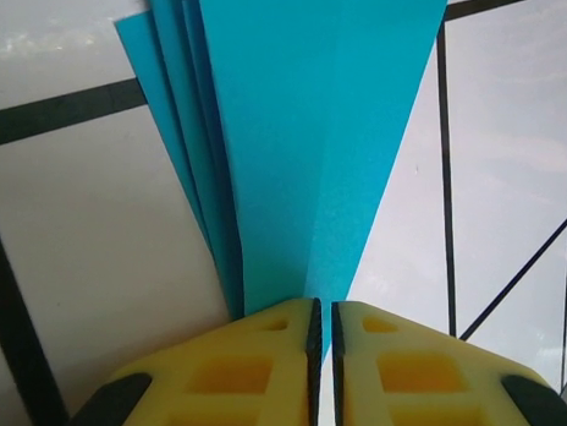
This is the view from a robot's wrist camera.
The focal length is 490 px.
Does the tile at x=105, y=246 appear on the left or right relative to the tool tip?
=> left
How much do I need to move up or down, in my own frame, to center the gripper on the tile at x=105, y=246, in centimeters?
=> 3.0 cm up
